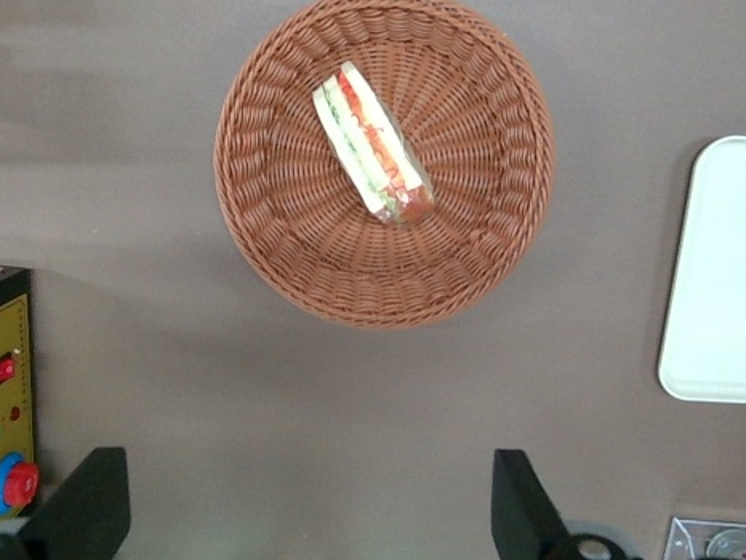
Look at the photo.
Query: Seen in this image, does the gripper lie right or left of the sandwich seen at column 372, row 164?
Result: left
Query: Does shifting the gripper leftward increase its distance from the basket seen at column 261, row 236?
Result: no
Query: Would moving the gripper ahead by 30 centimeters carry its fingertips past the basket seen at column 261, row 236?
Result: no
